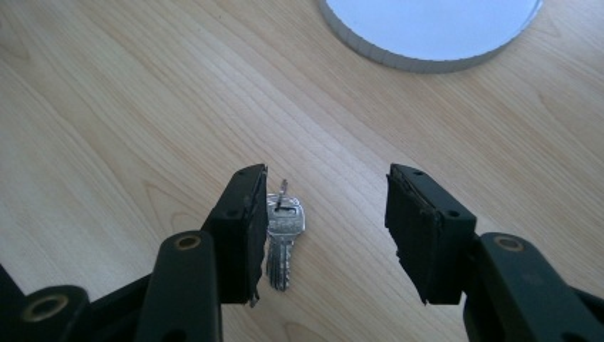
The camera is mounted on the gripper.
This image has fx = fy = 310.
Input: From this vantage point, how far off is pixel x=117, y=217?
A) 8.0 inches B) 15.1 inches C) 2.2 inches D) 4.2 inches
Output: A
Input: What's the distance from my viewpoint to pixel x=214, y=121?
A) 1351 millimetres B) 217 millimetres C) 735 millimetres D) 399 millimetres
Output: B
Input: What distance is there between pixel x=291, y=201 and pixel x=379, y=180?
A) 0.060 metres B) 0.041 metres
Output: A
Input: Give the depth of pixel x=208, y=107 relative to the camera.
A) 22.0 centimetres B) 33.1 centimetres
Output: A
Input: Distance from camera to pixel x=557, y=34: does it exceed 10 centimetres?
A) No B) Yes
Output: B
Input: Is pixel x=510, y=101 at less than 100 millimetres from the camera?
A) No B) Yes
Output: A
